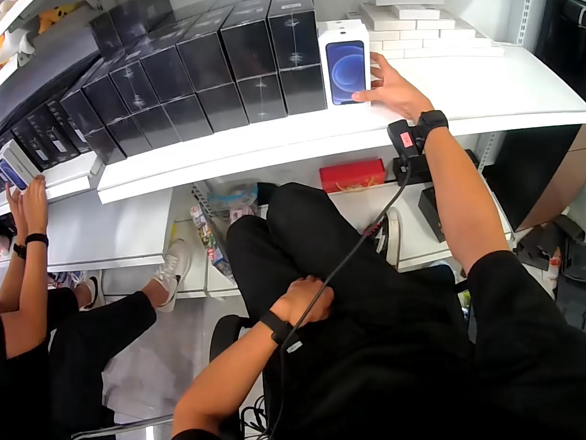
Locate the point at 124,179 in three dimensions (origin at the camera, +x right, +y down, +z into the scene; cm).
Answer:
(-34.5, -7.5, 52.6)

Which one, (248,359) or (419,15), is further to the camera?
(419,15)

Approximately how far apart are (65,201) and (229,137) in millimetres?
945

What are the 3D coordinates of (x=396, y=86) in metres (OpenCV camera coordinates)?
(0.170, -0.224, 0.435)

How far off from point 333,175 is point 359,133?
68.4 centimetres

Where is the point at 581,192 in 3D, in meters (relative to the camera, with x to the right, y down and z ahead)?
(1.449, -0.108, 0.941)

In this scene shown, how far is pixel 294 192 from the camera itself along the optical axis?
651 mm

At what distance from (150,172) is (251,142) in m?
0.204

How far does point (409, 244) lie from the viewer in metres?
1.028

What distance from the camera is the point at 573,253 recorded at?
903mm

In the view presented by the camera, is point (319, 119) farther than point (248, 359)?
Yes

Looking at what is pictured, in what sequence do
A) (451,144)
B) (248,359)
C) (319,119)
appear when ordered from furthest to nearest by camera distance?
(319,119) > (248,359) > (451,144)

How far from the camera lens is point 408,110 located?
43.4 cm

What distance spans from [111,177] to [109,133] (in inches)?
3.73

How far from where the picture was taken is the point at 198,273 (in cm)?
111.8

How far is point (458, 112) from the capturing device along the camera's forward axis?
0.531 m

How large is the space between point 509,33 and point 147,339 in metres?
1.923

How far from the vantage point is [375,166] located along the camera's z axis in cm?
109.8

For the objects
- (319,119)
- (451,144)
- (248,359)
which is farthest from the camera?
(319,119)

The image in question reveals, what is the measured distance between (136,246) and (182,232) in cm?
35.8

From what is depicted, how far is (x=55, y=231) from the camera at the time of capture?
0.914 meters

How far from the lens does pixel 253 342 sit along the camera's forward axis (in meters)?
0.402
